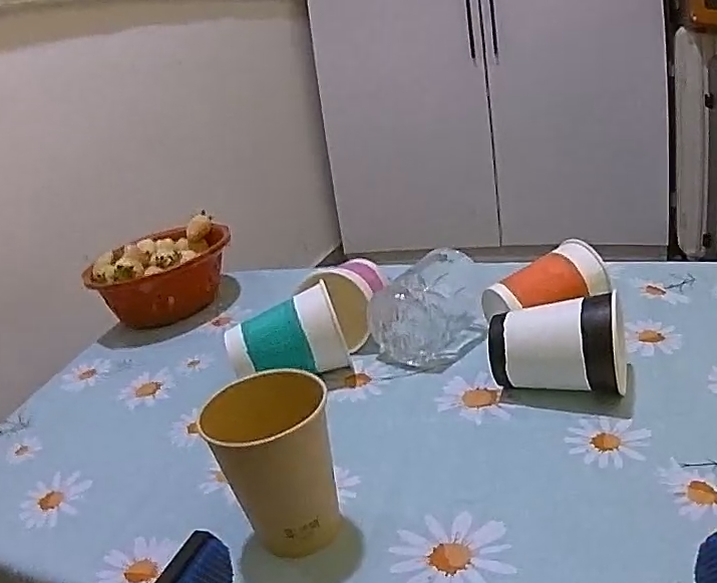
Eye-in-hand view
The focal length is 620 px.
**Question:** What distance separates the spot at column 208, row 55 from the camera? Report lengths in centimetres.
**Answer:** 133.5 cm

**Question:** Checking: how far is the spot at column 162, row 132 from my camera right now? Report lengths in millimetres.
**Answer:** 1200 mm

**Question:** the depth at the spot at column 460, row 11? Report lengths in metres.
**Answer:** 1.584 m

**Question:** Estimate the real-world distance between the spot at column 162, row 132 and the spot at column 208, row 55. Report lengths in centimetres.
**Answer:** 26.2 cm

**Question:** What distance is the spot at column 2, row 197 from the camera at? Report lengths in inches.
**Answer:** 32.4 in

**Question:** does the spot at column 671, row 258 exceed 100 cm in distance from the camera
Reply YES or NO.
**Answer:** YES

